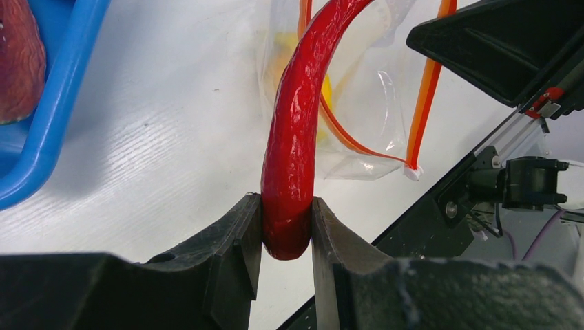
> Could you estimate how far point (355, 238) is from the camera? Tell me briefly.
The depth is 9.0 centimetres.
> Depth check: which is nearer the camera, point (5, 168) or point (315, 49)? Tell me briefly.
Point (315, 49), I think.
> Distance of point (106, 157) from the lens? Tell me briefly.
It's 31.1 centimetres away.
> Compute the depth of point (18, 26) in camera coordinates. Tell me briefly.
25.4 centimetres, roughly.
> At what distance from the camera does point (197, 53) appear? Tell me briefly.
35.6 centimetres, roughly.
